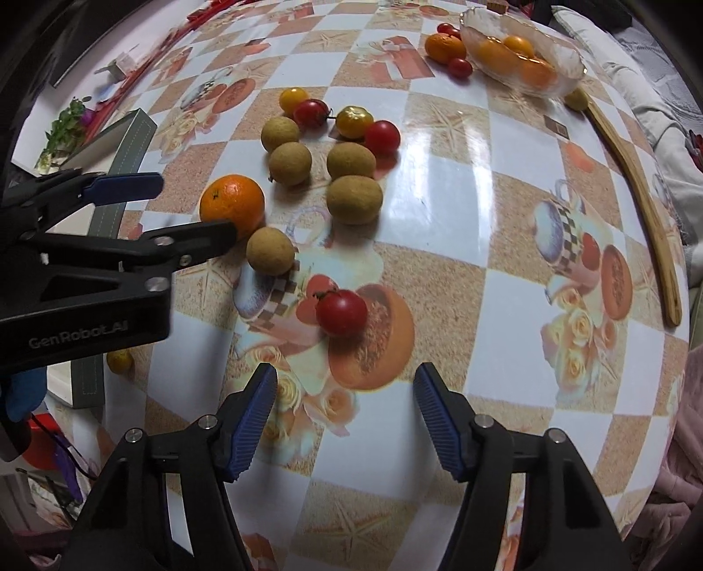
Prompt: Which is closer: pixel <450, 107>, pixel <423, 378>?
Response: pixel <423, 378>

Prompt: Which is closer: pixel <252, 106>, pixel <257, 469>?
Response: pixel <257, 469>

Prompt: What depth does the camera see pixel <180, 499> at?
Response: 5.1 inches

